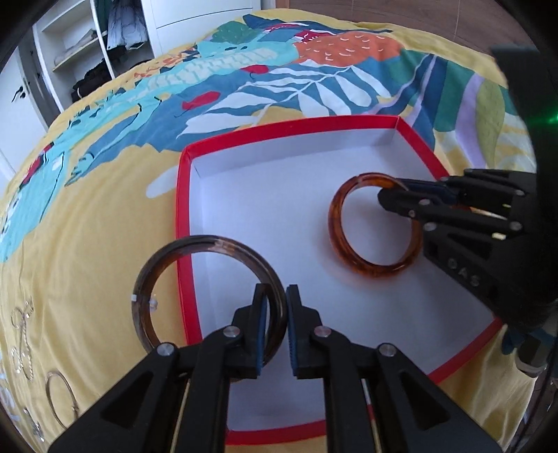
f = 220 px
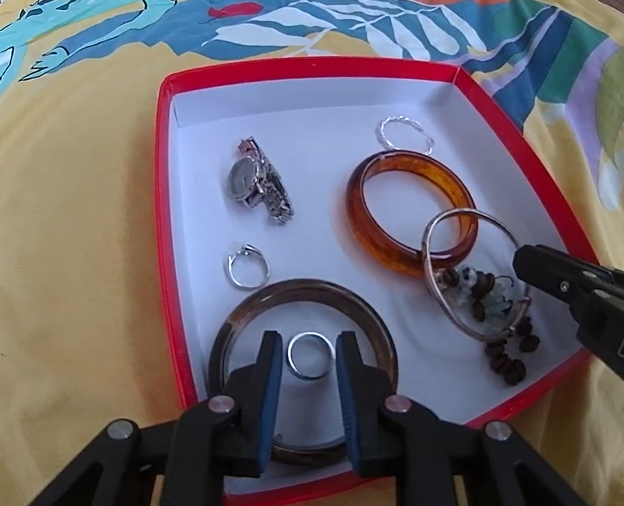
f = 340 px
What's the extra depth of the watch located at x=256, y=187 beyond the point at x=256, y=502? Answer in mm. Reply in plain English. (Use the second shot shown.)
Just about 86 millimeters.
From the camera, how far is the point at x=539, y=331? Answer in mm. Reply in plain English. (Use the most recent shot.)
I'd say 145 millimeters.
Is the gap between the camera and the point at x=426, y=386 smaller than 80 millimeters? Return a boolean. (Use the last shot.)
False
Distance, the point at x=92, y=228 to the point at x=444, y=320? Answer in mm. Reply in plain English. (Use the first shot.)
Straight line: 316 millimeters.
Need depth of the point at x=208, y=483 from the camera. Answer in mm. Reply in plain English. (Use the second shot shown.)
About 49 millimeters from the camera.
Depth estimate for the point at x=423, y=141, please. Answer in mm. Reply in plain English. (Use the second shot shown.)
Looks like 204 millimeters.
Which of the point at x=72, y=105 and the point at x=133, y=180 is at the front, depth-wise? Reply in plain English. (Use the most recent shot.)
Looks like the point at x=133, y=180.
